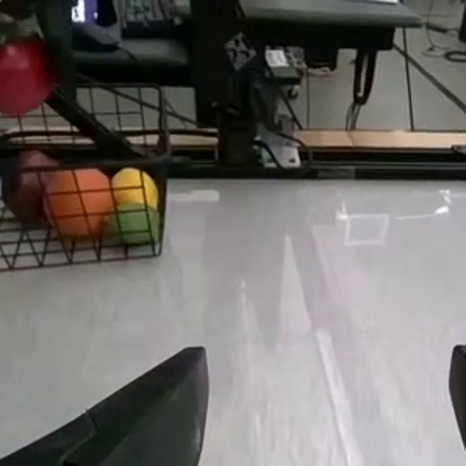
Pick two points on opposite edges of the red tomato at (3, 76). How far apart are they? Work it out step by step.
Physical size ≈ 4.6 cm
Endpoints: (3, 43), (3, 113)
Size in pixels = 113 − 43 = 70 px
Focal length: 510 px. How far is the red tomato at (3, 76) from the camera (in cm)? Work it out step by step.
Distance from the camera = focal length × physical size / size in pixels = 510 × 4.6 / 70 = 33.5 cm
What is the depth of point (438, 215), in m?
0.665
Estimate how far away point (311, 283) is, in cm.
53.5
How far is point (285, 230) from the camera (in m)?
0.613
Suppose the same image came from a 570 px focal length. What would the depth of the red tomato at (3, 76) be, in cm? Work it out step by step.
Distance from the camera = focal length × physical size / size in pixels = 570 × 4.6 / 70 = 37.5 cm
